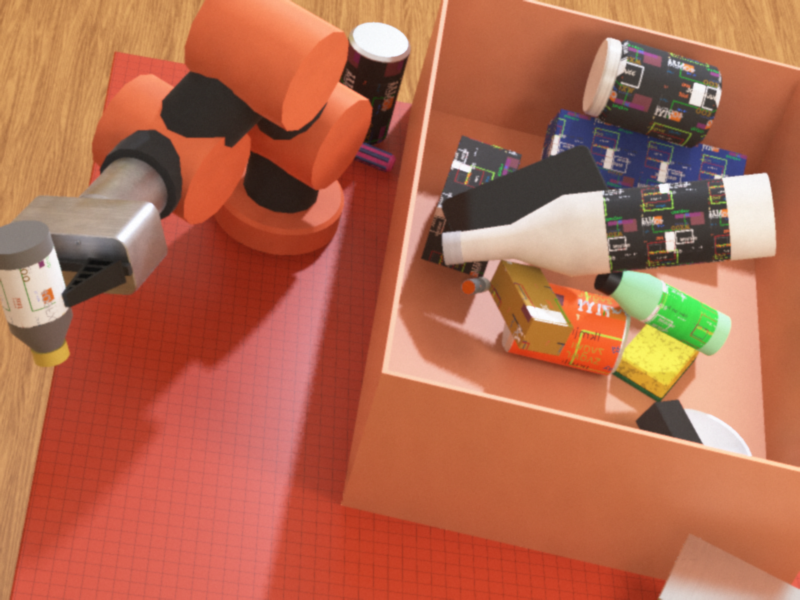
Is the bottle at pixel column 34, row 291 further away from the camera than the can at pixel column 376, row 72? (yes/no) -> No.
Depth of the sponge at pixel column 654, row 362 from the viewer? -> Approximately 1.75 meters.
Check which of the jar at pixel column 653, row 92 and the surface at column 143, row 249 is farther from the camera. -> The jar at pixel column 653, row 92.
